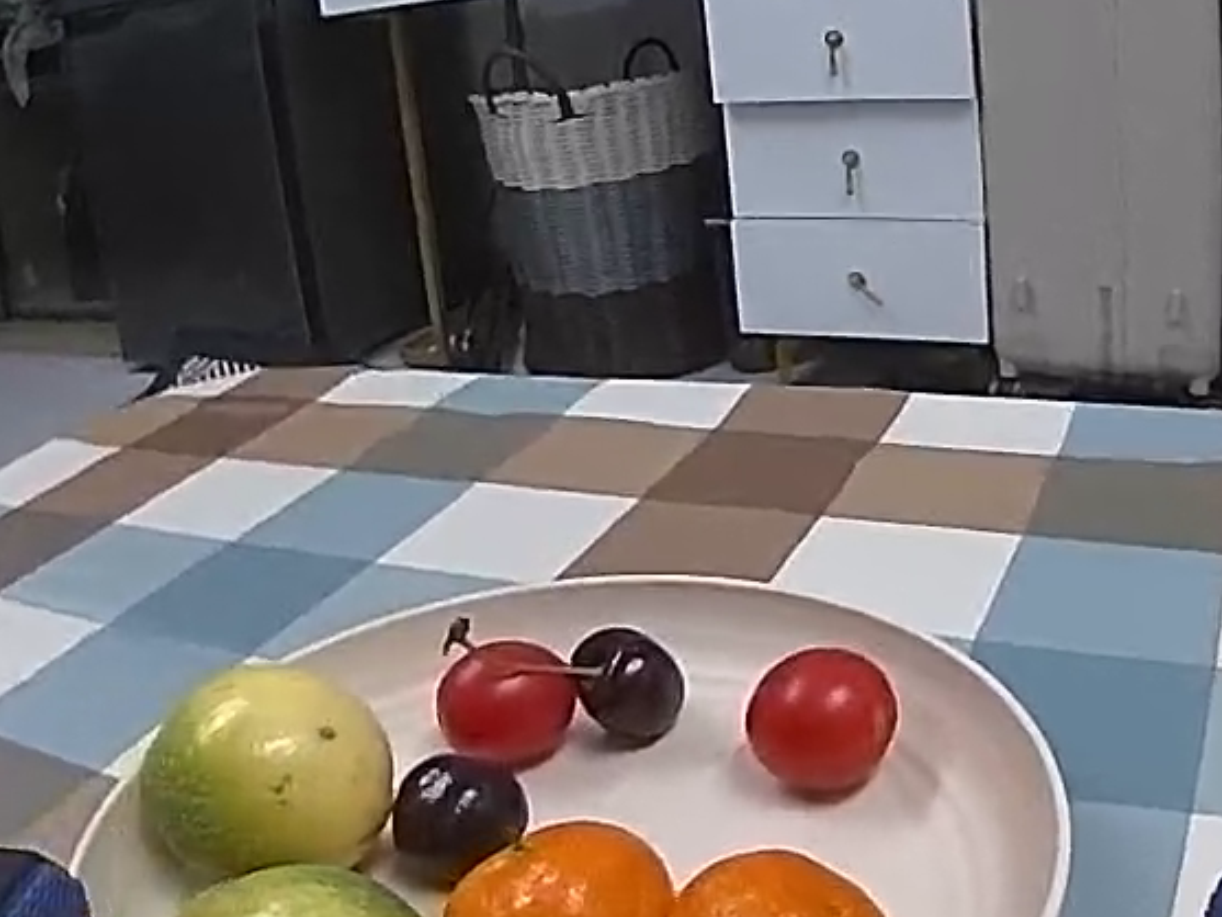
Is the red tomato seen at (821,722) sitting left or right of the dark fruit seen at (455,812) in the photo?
Right.
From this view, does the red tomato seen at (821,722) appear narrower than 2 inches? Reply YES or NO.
YES.
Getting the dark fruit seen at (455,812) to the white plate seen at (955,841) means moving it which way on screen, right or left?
Right.
